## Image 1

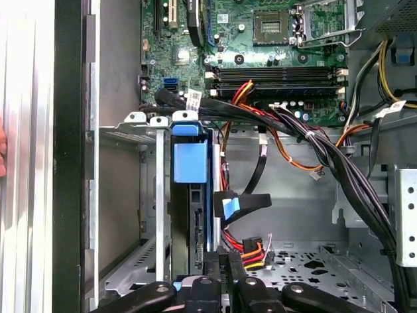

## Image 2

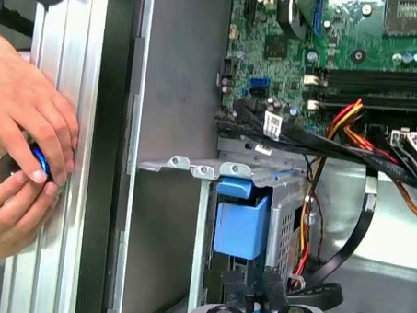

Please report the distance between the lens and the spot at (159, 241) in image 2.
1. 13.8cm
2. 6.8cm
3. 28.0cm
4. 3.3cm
3
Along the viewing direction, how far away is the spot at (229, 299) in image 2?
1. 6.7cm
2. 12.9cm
2
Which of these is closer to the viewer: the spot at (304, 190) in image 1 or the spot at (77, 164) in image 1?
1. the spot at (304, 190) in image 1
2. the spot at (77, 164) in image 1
2
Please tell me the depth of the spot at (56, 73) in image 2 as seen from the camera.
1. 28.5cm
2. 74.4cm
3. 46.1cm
3
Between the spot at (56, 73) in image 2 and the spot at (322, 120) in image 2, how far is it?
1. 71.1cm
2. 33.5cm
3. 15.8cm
2
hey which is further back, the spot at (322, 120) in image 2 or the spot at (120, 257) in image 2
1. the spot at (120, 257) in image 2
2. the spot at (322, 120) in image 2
2
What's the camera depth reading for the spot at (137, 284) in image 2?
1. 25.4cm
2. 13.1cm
1
